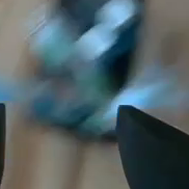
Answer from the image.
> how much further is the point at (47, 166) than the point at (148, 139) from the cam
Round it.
Approximately 26 cm.
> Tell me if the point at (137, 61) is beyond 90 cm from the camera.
No
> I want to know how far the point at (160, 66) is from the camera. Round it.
The depth is 37 cm.
